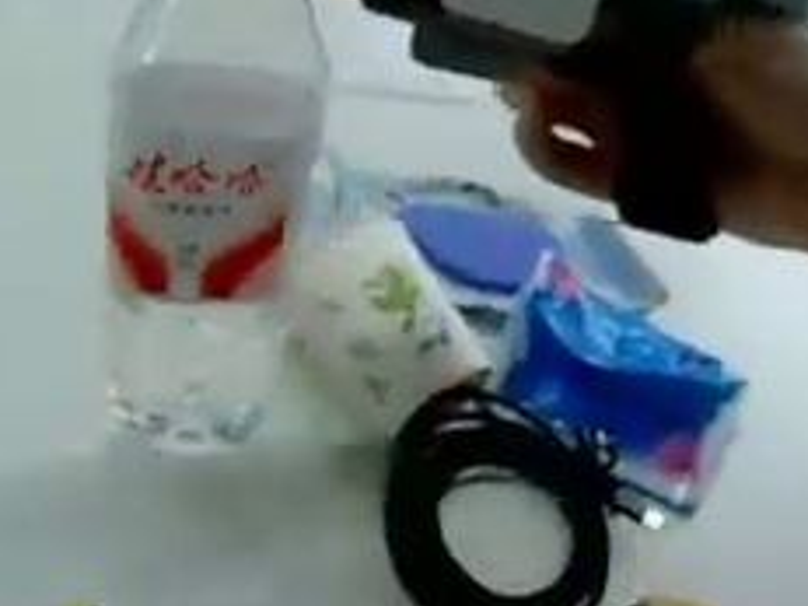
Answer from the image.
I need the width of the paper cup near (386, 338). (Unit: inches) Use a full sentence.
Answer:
Width-wise, the paper cup near (386, 338) comes in at 2.4 in.
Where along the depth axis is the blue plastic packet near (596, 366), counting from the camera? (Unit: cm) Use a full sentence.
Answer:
The distance between the lens and the blue plastic packet near (596, 366) is 34.8 cm.
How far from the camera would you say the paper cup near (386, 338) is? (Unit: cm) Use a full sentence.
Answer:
The depth of the paper cup near (386, 338) is 29.2 cm.
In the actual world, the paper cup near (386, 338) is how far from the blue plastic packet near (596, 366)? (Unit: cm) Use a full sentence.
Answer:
The estimated distance from the blue plastic packet near (596, 366) to the paper cup near (386, 338) is 12.1 cm.
